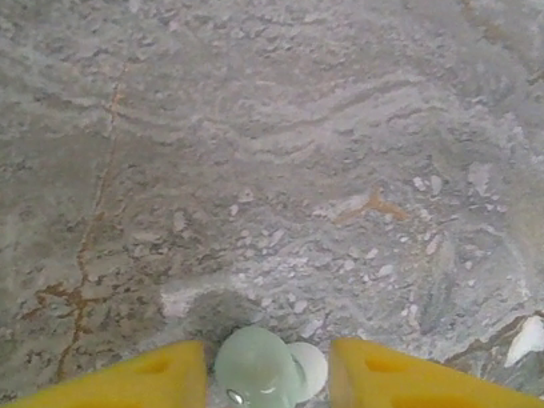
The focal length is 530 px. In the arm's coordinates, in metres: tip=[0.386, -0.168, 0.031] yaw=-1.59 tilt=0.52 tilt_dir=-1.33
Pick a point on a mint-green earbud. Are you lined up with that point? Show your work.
Mint-green earbud: at (258, 374)
Going straight down, the gripper lands at: (235, 331)
Gap right in the image ~ 0.002 m
Gap up in the image ~ -0.007 m
Image right, in the arm's axes = (cos(yaw), sin(yaw)) = (cos(-1.59), sin(-1.59)) = (-0.019, -1.000)
Image up, in the arm's axes = (-sin(yaw), cos(yaw)) = (1.000, -0.019)
Move = gap right * image right + gap up * image up = 0.002 * (-0.019, -1.000) + (-0.007) * (1.000, -0.019) = (-0.007, -0.002) m
Goal = tip + move = (0.386, -0.168) + (-0.007, -0.002) = (0.379, -0.170) m
Length of the move = sqrt((-0.007)**2 + (-0.002)**2) = 0.007 m
Lined up (within 0.02 m)? 0.007 < 0.02, so yes
